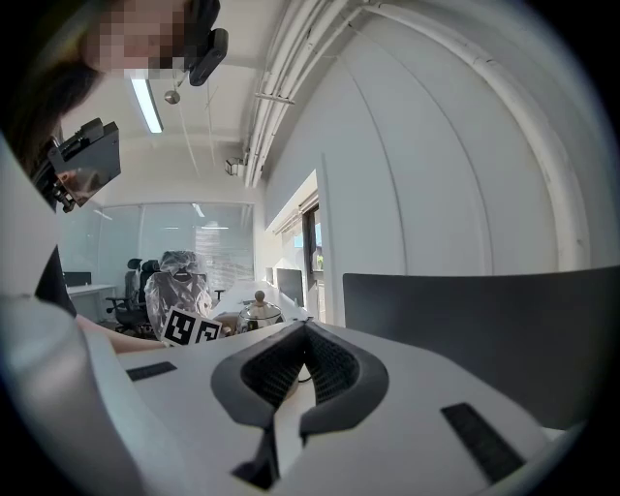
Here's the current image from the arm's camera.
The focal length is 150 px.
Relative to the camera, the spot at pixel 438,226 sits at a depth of 0.39 m.
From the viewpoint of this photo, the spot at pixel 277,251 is 3.10 m away.
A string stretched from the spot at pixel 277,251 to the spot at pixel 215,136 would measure 2.77 m.
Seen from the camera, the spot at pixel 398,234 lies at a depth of 0.53 m.
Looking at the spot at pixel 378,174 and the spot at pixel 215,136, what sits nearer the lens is the spot at pixel 378,174.
